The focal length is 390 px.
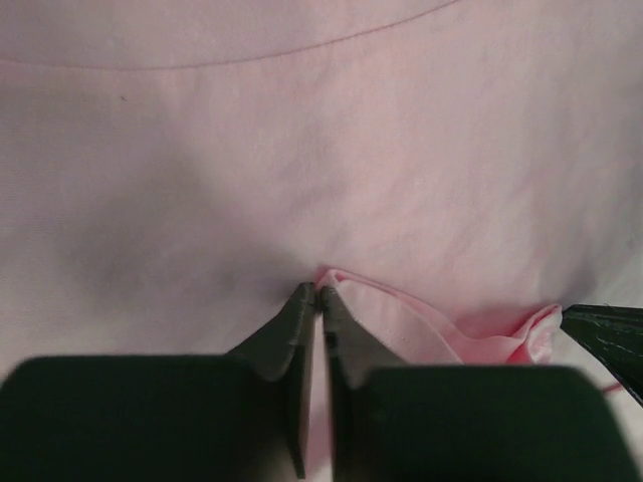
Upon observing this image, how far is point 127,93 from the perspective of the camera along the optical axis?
113mm

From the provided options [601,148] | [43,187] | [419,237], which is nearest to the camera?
[43,187]

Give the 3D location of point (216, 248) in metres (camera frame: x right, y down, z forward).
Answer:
(-0.037, 0.001, 0.136)

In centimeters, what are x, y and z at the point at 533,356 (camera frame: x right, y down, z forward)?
(11.4, 6.1, 21.1)

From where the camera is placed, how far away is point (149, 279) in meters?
0.131

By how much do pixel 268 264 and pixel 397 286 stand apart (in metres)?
0.059

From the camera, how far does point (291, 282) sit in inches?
5.93

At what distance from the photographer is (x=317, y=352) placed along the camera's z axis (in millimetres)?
87

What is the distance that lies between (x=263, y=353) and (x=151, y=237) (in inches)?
2.67

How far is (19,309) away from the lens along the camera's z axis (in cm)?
11.9

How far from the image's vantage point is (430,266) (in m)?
0.173

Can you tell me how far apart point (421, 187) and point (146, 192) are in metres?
0.103

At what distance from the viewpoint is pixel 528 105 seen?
16.7 centimetres

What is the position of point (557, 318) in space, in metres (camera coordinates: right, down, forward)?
(0.129, 0.041, 0.213)

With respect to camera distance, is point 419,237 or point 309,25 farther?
point 419,237

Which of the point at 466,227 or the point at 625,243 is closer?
the point at 466,227

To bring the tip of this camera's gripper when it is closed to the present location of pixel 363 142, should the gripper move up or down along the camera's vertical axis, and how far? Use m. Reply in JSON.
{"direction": "up", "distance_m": 0.057}

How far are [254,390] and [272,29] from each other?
118mm

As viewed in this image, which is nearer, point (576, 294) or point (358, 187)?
point (358, 187)

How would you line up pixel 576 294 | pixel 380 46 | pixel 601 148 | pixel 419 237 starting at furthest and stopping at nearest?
pixel 576 294
pixel 601 148
pixel 419 237
pixel 380 46

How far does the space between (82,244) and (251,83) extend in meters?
0.073

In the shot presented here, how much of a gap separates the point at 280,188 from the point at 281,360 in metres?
0.074

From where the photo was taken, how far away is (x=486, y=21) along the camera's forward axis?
148 mm

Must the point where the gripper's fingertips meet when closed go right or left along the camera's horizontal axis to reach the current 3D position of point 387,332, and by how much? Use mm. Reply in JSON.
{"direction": "right", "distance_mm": 30}

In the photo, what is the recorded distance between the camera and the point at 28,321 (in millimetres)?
121

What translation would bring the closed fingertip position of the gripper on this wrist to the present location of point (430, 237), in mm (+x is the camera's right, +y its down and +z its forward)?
(48, -22, 19)

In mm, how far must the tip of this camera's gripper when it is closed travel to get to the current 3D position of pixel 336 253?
18
